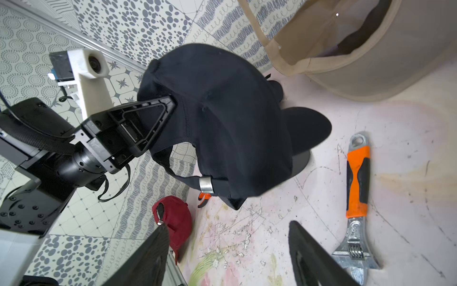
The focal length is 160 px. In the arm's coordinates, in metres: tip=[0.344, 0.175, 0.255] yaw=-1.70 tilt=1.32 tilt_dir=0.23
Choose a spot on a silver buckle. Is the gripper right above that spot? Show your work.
Silver buckle: pixel (206, 184)
Where the gripper would land: (371, 256)
Error right in the image ≈ -0.065 m
Error up in the image ≈ 0.055 m
Image right, in the arm's axes = (cos(yaw), sin(yaw)) = (cos(-1.70), sin(-1.70)) = (-0.129, -0.992)
Image up, in the arm's axes = (-sin(yaw), cos(yaw)) = (0.992, -0.129)
Move = error right × image right + error up × image up = -0.065 × (-0.129, -0.992) + 0.055 × (0.992, -0.129) = (0.063, 0.057) m
New position = tip + move = (0.344, 0.175) + (0.063, 0.057) = (0.407, 0.232) m
Length of the move = √(0.063² + 0.057²) = 0.085 m
Lined up (within 0.02 m)? 0.085 ≥ 0.02, so no
